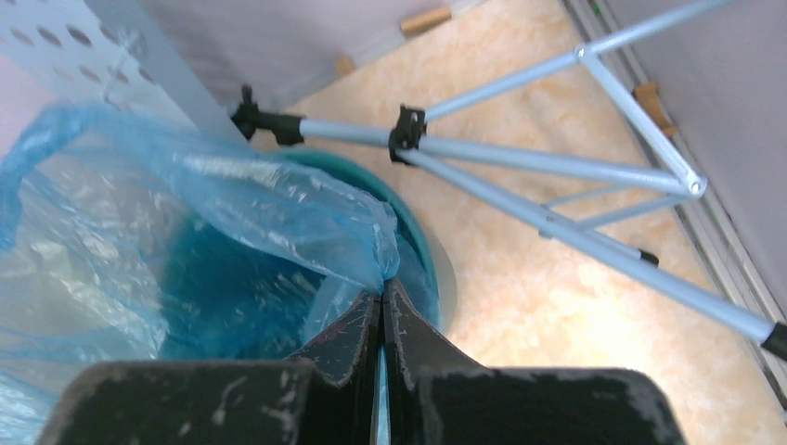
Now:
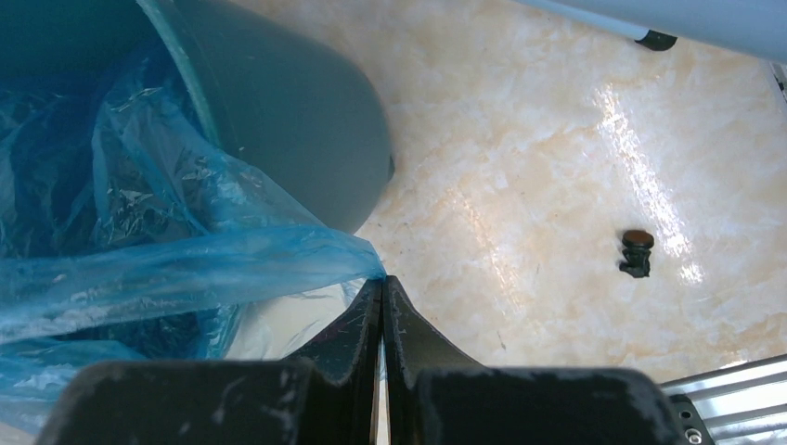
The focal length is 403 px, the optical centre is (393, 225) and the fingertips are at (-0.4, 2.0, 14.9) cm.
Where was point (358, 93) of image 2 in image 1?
[435, 257]
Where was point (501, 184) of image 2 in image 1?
[533, 343]
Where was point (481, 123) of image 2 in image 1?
[522, 295]
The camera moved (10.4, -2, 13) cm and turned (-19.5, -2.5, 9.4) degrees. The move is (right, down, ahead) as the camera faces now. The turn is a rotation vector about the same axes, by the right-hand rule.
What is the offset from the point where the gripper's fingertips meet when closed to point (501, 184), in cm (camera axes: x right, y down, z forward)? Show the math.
Same point in image 1: (533, 343)
Lens distortion: small
Without the rotation = (533, 343) rotated by (19.5, 2.5, -9.4) degrees = (555, 179)
Parallax in x = 555 - 501 = 54 px
Pixels from centre = 555 - 393 = 162 px
Depth = (focal length * move right - pixels from centre * move ahead) / parallax = (403 * 10.4 - 162 * 13) / 54 = (4191.2 - 2106) / 54 = 2085.2 / 54 = 38.6 cm
Right of the camera = (x - centre x) * depth / focal length = (501 - 393) * 38.6 / 403 = 10.3 cm
Down from the camera = (y - centre y) * depth / focal length = (184 - 225) * 38.6 / 403 = -3.9 cm
Offset = (right, down, depth) - fingertips = (10.3, -3.9, 38.6) - (-0.4, 2.0, 14.9) = (10.7, -5.9, 23.7) cm
Would the fingertips close on that exact spot? no
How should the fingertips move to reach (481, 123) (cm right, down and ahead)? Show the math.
Same point in image 1: (522, 295)
Lens distortion: small
Without the rotation = (522, 295) rotated by (19.5, 2.5, -9.4) degrees = (541, 133)
Parallax in x = 541 - 481 = 60 px
Pixels from centre = 541 - 393 = 148 px
Depth = (focal length * move right - pixels from centre * move ahead) / parallax = (403 * 10.4 - 148 * 13) / 60 = (4191.2 - 1924) / 60 = 2267.2 / 60 = 37.8 cm
Right of the camera = (x - centre x) * depth / focal length = (481 - 393) * 37.8 / 403 = 8.3 cm
Down from the camera = (y - centre y) * depth / focal length = (123 - 225) * 37.8 / 403 = -9.6 cm
Offset = (right, down, depth) - fingertips = (8.3, -9.6, 37.8) - (-0.4, 2.0, 14.9) = (8.7, -11.6, 22.9) cm
Would the fingertips close on that exact spot? no
